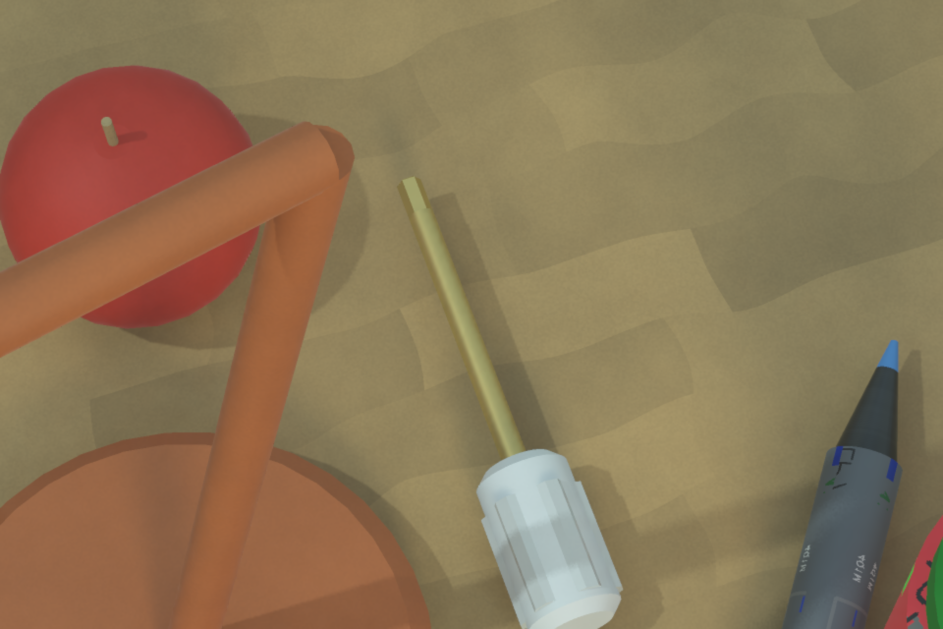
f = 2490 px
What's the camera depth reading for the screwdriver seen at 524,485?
23.3 inches.
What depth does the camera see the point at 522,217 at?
25.4 inches.
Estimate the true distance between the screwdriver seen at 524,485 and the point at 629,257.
3.1 inches.
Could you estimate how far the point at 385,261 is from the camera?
25.3 inches.
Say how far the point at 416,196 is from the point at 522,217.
1.2 inches.
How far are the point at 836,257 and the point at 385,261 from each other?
4.6 inches.
